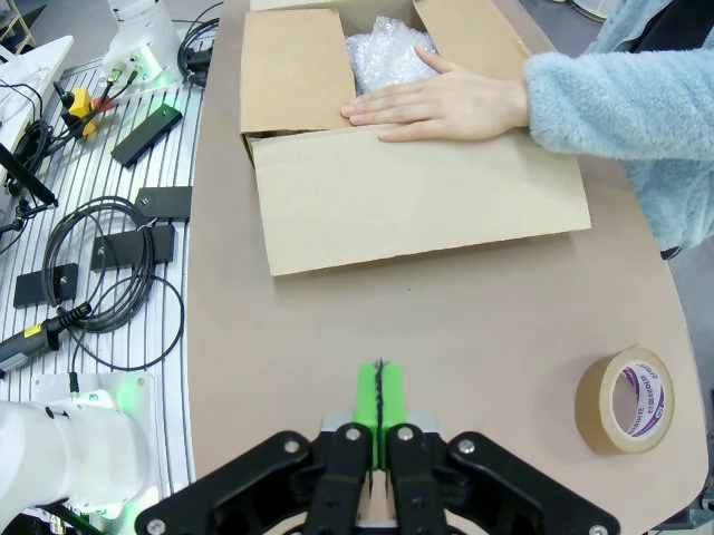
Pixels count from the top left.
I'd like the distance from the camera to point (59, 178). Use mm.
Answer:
628
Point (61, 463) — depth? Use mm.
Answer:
290
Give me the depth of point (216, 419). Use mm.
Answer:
351
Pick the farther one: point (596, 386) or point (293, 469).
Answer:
point (596, 386)
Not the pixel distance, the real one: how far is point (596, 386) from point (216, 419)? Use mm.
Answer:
372
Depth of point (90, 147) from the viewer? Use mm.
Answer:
656
